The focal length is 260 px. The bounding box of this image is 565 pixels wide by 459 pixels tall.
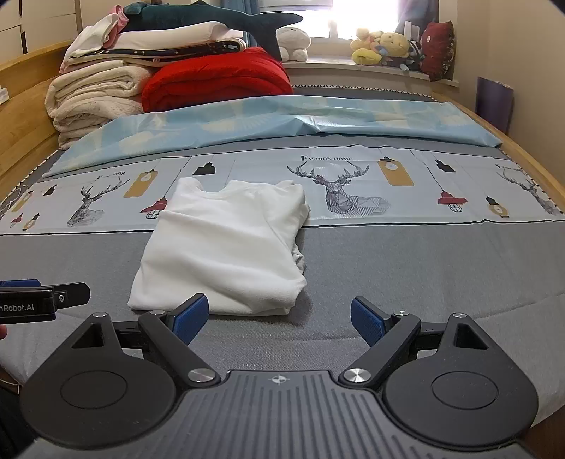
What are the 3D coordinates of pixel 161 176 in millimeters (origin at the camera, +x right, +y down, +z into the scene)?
(-293, -153, 605)

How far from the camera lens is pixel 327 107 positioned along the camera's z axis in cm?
81.2

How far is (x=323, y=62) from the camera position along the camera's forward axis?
1.150 m

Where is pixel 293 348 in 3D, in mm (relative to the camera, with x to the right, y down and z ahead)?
(16, 122, 274)

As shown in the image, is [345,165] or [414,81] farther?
[414,81]

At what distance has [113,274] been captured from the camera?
373 millimetres

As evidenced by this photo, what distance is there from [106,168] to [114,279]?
520 millimetres

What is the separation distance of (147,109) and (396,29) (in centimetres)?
166.9

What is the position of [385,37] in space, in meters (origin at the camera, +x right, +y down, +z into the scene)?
(0.583, -1.097, 1.055)

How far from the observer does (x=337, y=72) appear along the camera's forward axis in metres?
1.169

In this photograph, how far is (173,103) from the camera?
83.0cm

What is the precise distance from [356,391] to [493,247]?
466 millimetres

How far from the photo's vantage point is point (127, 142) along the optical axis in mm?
758

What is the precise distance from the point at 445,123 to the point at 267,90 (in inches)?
26.05

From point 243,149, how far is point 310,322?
0.528 metres

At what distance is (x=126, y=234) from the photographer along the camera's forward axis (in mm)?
444

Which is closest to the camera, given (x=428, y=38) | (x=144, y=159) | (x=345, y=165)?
(x=345, y=165)

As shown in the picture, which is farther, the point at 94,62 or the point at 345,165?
the point at 94,62

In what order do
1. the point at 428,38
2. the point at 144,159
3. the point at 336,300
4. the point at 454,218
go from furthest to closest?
the point at 428,38 → the point at 144,159 → the point at 454,218 → the point at 336,300

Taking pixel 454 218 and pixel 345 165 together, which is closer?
pixel 454 218

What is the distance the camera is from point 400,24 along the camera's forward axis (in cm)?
121.4

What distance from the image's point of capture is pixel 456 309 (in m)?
0.283

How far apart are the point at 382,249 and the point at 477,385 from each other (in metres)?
0.349
